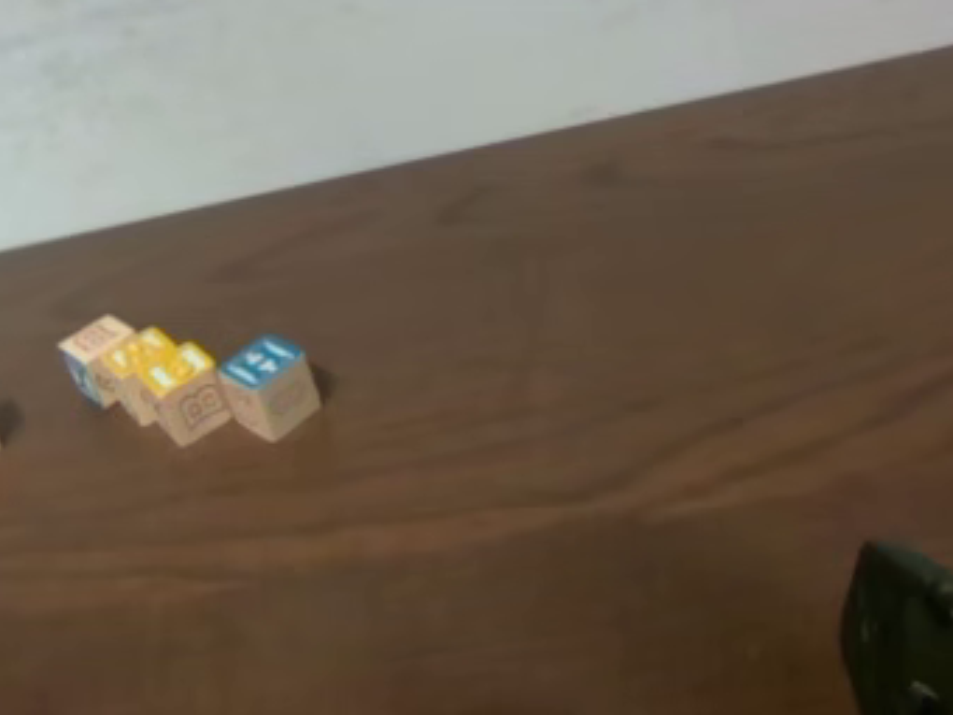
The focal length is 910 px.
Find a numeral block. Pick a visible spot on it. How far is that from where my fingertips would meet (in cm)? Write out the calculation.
Where the fingertips would meet: pixel (373, 624), depth ≈ 9.5 cm
Numeral block: pixel (267, 379), depth ≈ 38.0 cm
Ahead = object depth − fingertip depth = 38.0 − 9.5 = 28.5 cm
Right of the fingertips ≈ -4.5 cm
Down from the fingertips ≈ 0.2 cm
Distance = √(ahead² + right² + down²) = √(28.5² + (-4.5)² + 0.2²) = 28.9 cm
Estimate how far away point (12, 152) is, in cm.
60.6
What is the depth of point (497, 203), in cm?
53.2
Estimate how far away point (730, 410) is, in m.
0.345
